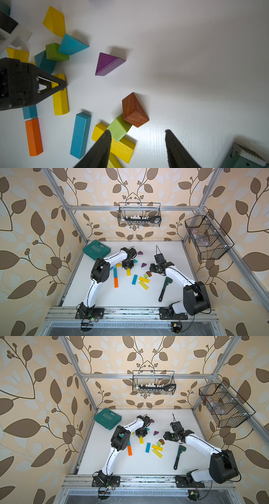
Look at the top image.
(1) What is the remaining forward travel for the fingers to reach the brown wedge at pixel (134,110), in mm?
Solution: Estimated 58 millimetres.
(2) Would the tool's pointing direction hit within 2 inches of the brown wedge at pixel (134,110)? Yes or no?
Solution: yes
